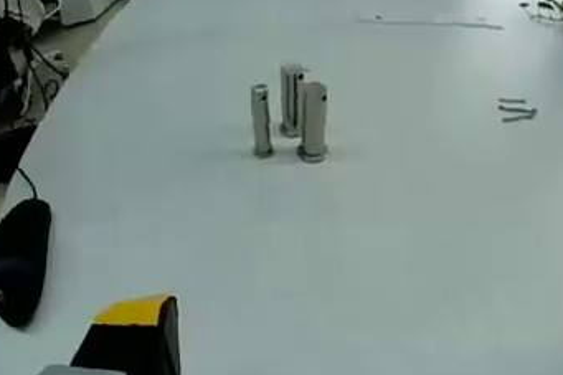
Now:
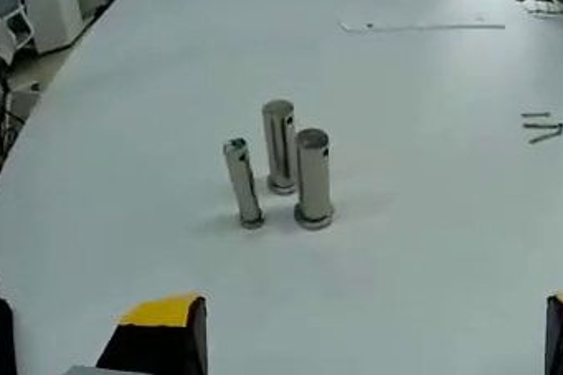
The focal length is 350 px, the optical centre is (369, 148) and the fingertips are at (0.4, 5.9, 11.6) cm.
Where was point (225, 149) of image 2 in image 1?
[252, 90]
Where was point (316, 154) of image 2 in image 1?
[317, 100]
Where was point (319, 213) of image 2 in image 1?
[316, 150]
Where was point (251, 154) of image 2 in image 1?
[270, 100]
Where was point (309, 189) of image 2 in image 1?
[309, 130]
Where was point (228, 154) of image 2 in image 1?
[253, 94]
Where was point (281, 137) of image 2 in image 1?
[293, 90]
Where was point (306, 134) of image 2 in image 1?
[311, 86]
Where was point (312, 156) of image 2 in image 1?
[314, 102]
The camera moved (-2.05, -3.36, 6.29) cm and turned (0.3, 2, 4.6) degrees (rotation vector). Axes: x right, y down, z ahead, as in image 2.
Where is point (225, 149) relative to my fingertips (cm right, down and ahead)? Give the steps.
Match in image 1: (252, 90)
Lens distortion: too large to triangulate
Estimated depth ≈ 17.6 cm
Right of the camera ≈ -7.7 cm
Down from the camera ≈ 0.0 cm
From the fingertips = (right, down, depth) − fingertips = (-7.7, 0.0, 17.6) − (0.4, 5.9, 11.6) = (-8.1, -5.9, 6.0) cm
Between the fingers? no
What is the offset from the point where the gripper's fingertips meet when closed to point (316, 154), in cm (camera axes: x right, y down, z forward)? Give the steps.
Match in image 1: (317, 100)
Lens distortion: small
Without the rotation = (317, 100) rotated by (-0.3, -2, -4.6) degrees = (301, 106)
Shift in y = 106 − 154 = -48 px
Pixels from centre = 106 − 148 = -42 px
Depth = (focal length × move down − pixels from centre × move ahead) / shift = (350 × (-3.36) − (-42) × 6.29) / (-48) = (-1176 − (-264.18)) / (-48) = -911.82 / (-48) = 19.0 cm
Right of the camera = (x − centre x) × depth / focal length = (316 − 369) × 19.0 / 350 = -2.9 cm
Down from the camera = (y − centre y) × depth / focal length = (154 − 148) × 19.0 / 350 = 0.3 cm
From the fingertips = (right, down, depth) − fingertips = (-2.9, 0.3, 19.0) − (0.4, 5.9, 11.6) = (-3.3, -5.6, 7.4) cm
Between the fingers? no
